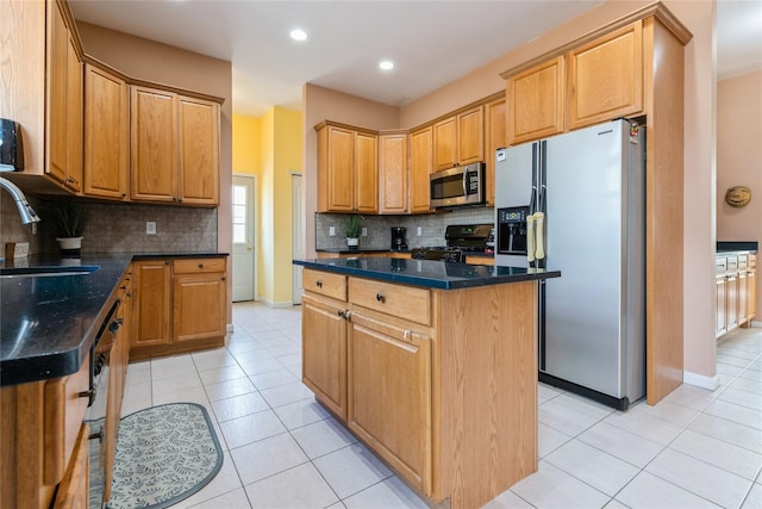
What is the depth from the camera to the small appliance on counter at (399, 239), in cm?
514.1
